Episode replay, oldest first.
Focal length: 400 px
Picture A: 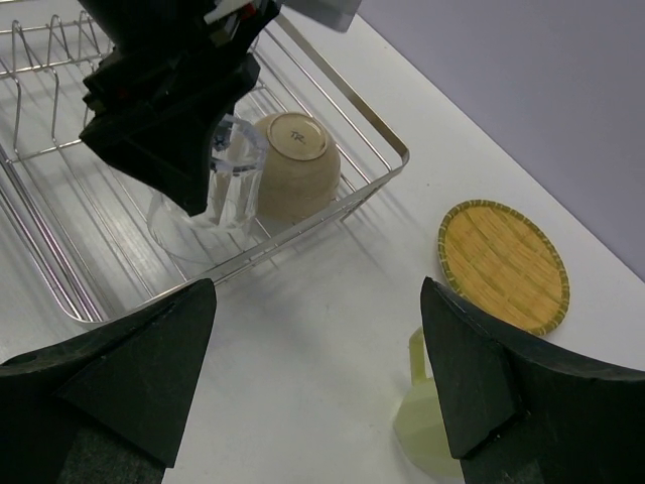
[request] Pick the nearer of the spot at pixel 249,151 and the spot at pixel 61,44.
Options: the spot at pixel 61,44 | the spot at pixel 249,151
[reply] the spot at pixel 249,151
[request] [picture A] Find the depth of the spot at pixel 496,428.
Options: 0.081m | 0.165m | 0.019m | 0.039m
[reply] 0.081m
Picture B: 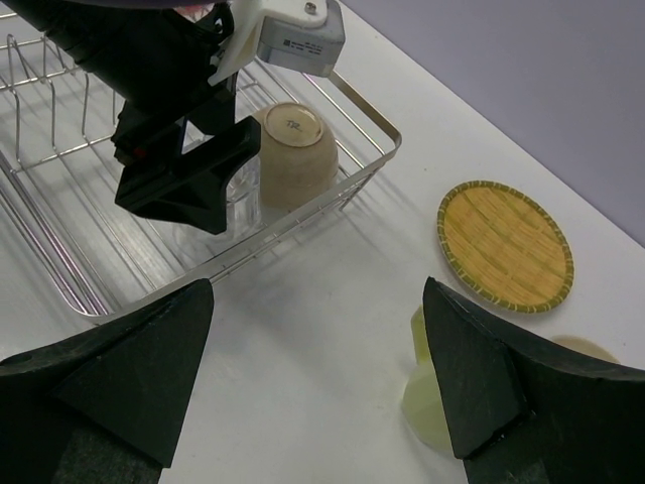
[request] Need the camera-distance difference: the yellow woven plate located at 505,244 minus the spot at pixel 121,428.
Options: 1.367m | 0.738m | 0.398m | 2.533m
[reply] 0.398m
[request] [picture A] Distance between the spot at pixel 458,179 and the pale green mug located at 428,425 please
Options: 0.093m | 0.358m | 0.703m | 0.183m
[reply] 0.358m
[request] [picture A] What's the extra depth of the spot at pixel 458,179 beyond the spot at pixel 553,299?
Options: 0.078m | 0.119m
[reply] 0.078m
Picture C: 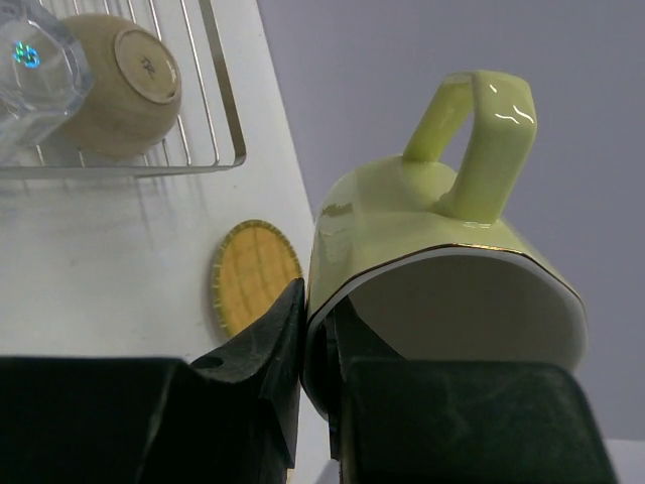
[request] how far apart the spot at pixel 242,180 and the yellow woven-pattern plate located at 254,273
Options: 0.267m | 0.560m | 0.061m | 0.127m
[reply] 0.127m
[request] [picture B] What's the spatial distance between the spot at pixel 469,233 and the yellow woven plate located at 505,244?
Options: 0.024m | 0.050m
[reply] 0.050m
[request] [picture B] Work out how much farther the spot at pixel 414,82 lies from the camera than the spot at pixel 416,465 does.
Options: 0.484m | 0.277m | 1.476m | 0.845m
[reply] 0.277m
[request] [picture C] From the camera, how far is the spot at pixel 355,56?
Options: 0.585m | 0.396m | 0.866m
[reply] 0.585m
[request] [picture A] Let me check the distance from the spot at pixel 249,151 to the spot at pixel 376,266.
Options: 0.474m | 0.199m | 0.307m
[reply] 0.199m
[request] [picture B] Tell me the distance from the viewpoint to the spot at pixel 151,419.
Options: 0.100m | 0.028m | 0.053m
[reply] 0.100m
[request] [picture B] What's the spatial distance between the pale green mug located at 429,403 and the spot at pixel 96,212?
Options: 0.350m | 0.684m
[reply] 0.350m
